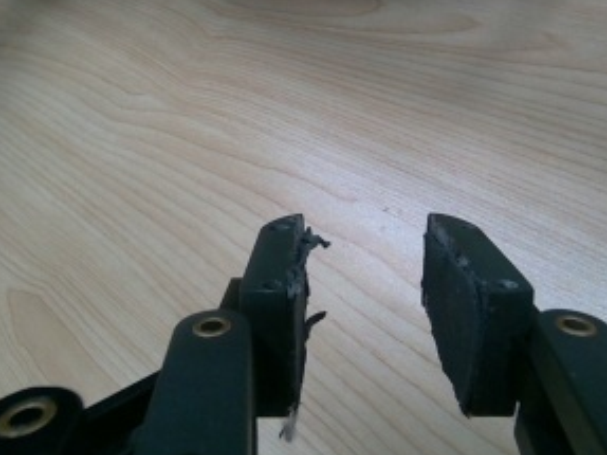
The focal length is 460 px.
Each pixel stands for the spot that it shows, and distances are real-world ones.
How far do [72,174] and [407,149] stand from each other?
7.55 inches

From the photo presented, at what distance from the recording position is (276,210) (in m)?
0.199

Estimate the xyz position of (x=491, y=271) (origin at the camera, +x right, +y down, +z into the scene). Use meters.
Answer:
(0.031, 0.007, 0.074)

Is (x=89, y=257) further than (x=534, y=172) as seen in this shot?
Yes

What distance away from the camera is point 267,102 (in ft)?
0.740

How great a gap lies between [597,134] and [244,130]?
15.0 cm

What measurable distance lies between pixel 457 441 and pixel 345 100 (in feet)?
0.470

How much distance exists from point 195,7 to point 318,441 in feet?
0.825

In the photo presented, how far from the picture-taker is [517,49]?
7.10 inches

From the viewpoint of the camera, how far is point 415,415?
0.145 meters

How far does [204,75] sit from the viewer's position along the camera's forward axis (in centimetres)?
25.3

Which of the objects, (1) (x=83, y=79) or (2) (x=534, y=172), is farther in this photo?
(1) (x=83, y=79)

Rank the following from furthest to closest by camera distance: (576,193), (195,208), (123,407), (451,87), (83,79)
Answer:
(83,79) > (195,208) > (451,87) > (576,193) > (123,407)

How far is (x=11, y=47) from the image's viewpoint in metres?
0.359

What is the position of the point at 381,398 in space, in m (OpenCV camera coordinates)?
(0.026, 0.057, 0.151)

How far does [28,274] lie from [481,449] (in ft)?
0.768

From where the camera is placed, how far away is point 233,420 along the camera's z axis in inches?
2.17

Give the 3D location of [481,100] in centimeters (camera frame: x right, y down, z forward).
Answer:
(7.1, -5.0, 17.8)

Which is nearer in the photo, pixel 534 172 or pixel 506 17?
pixel 534 172

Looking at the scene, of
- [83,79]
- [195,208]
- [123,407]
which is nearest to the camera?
[123,407]

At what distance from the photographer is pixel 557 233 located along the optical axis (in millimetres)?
148

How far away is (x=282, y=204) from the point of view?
19.8cm
